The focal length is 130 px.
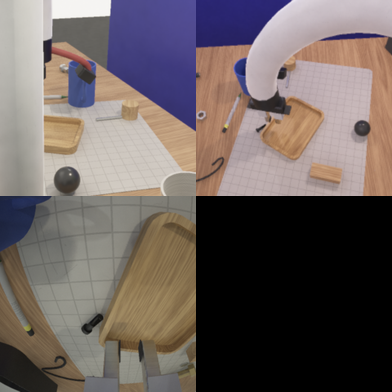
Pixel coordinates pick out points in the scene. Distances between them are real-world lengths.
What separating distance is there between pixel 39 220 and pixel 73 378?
36.7cm

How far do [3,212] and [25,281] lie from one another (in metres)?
0.084

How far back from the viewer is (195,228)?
62mm

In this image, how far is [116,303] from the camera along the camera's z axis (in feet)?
0.356

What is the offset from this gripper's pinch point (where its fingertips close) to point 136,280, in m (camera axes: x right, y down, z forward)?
(0.007, -0.055, 0.005)

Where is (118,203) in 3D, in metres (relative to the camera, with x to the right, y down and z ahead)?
(0.012, -0.063, 0.076)

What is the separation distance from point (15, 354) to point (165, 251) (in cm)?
32.0

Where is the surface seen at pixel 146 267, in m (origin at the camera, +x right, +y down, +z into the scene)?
(0.039, -0.022, 0.100)

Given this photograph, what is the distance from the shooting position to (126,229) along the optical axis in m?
0.087

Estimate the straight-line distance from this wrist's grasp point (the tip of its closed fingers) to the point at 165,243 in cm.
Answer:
8.8

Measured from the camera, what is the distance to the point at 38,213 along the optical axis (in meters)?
0.083

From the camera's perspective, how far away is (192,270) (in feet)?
0.309

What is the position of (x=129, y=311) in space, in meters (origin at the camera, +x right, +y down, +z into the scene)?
(0.032, 0.018, 0.130)

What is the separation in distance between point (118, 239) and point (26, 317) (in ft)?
0.501

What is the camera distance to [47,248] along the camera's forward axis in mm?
101

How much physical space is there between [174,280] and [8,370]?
1.053 feet

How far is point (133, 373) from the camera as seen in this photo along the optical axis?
25.1cm

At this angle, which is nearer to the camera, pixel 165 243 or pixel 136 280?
pixel 165 243

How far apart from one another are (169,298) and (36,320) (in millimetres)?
166

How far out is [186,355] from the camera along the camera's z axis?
199 millimetres

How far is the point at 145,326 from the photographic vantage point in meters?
0.143
